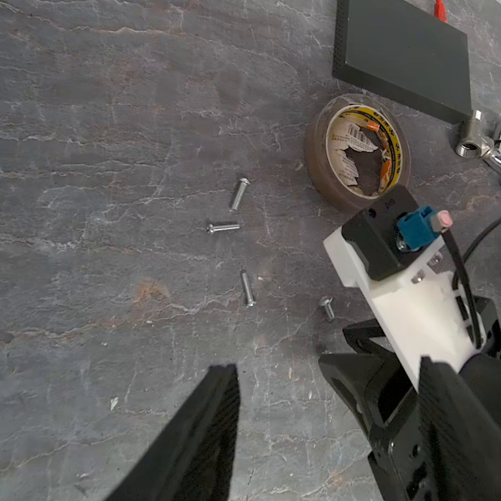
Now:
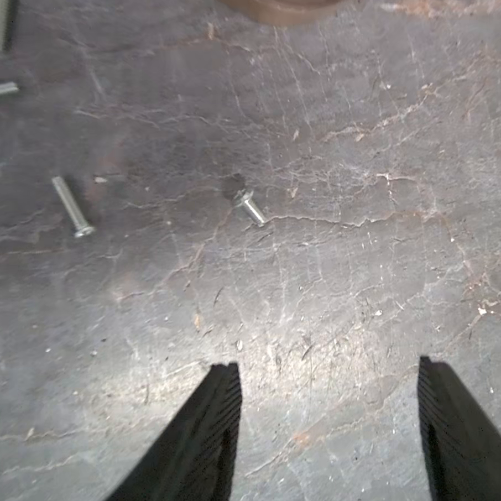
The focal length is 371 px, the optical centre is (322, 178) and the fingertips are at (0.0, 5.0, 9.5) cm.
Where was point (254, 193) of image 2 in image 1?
[331, 300]
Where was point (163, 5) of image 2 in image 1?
[300, 198]
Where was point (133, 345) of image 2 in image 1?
[257, 379]
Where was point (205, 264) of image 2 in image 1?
[299, 337]
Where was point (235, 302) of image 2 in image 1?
[311, 366]
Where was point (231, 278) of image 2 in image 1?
[311, 350]
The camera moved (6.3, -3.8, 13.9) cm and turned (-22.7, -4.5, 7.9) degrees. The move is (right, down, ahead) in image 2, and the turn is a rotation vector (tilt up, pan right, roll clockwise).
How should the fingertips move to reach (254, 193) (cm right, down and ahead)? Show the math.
In image 1: (331, 300)
Lens distortion: small
Without the rotation = (331, 300) rotated by (22.7, 4.5, -7.9) degrees = (366, 145)
Shift in x = 366 - 254 = 112 px
Pixels from centre = 366 - 322 = 44 px
Depth = (focal length * move right - pixels from centre * move ahead) / shift = (371 * 6.3 - 44 * 13.9) / 112 = (2337.3 - 611.6) / 112 = 1725.7 / 112 = 15.4 cm
Right of the camera = (x - centre x) * depth / focal length = (254 - 322) * 15.4 / 371 = -2.8 cm
Down from the camera = (y - centre y) * depth / focal length = (193 - 178) * 15.4 / 371 = 0.6 cm
Offset = (right, down, depth) - fingertips = (-2.8, 0.6, 15.4) - (0.0, 5.0, 9.5) = (-2.8, -4.4, 5.9) cm
Between the fingers? no
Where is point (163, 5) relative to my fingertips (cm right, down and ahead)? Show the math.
In image 1: (300, 198)
Lens distortion: small
Without the rotation = (300, 198) rotated by (22.7, 4.5, -7.9) degrees = (322, 47)
Shift in x = 322 - 163 = 159 px
Pixels from centre = 322 - 322 = 0 px
Depth = (focal length * move right - pixels from centre * move ahead) / shift = (371 * 6.3 - 0 * 13.9) / 159 = (2337.3 - 0) / 159 = 2337.3 / 159 = 14.7 cm
Right of the camera ~ -6.3 cm
Down from the camera ~ -6.4 cm
Offset = (right, down, depth) - fingertips = (-6.3, -6.4, 14.7) - (0.0, 5.0, 9.5) = (-6.3, -11.4, 5.2) cm
Between the fingers? no
